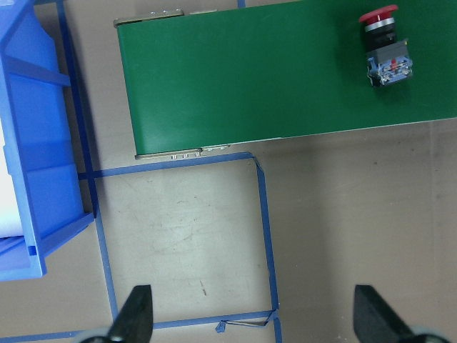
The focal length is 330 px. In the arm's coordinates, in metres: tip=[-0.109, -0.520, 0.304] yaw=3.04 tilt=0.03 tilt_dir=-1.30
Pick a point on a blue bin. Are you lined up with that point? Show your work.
Blue bin: at (38, 153)
Going straight down, the gripper lands at: (243, 194)
Gap right in the image: about -0.234 m
Gap up in the image: about 0.067 m
Image right, in the arm's axes = (cos(yaw), sin(yaw)) = (cos(3.04), sin(3.04)) = (-0.995, 0.101)
Image up, in the arm's axes = (-sin(yaw), cos(yaw)) = (-0.101, -0.995)
Move = gap right * image right + gap up * image up = -0.234 * (-0.995, 0.101) + 0.067 * (-0.101, -0.995) = (0.226, -0.090) m
Target = tip + move = (-0.109, -0.520) + (0.226, -0.090) = (0.117, -0.610) m
Distance to move = sqrt(0.226^2 + (-0.090)^2) = 0.243 m
Lined up (within 0.02 m)? 0.243 >= 0.02, so no
